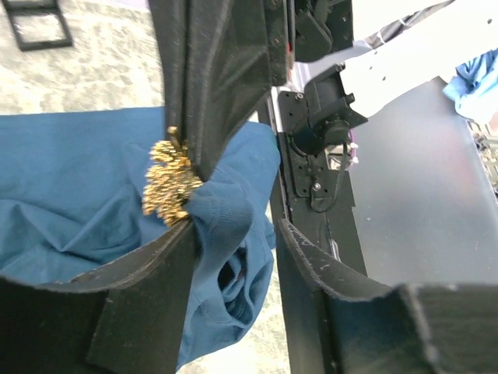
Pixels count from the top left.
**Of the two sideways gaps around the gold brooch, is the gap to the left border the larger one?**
No

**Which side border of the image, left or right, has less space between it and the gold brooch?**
Left

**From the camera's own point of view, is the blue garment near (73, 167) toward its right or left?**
Left

